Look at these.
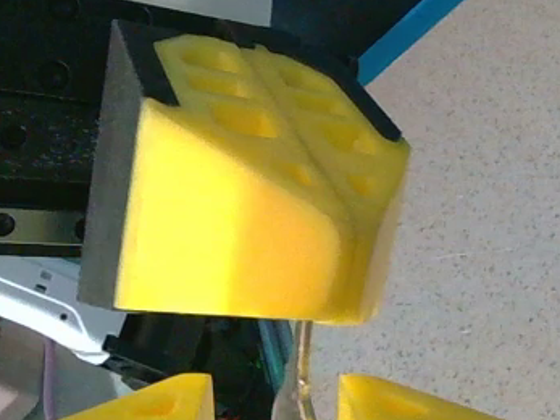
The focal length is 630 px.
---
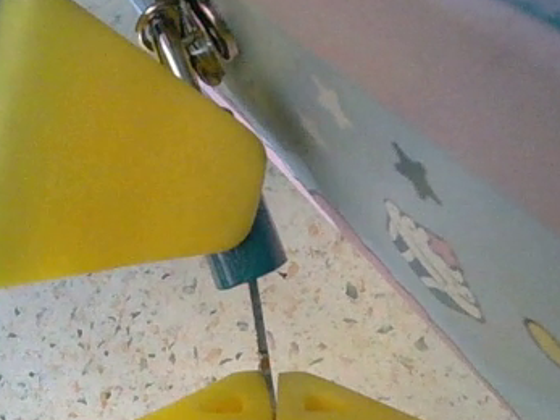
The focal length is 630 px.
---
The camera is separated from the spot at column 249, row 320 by 17 cm.
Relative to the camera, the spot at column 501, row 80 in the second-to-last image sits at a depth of 57 cm.
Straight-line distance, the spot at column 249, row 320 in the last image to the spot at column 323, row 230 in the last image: 3 cm.
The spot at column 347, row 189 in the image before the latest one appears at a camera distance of 9 cm.
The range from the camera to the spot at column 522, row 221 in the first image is 47 cm.
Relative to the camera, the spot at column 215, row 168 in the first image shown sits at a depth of 9 cm.
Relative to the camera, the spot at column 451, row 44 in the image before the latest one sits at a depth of 64 cm.
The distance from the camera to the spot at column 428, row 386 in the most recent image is 14 cm.
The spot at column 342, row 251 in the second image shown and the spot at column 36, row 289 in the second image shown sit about 11 cm from each other.
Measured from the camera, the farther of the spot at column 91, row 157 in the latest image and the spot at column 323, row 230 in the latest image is the spot at column 323, row 230 in the latest image.
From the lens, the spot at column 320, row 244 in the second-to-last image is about 9 cm away.
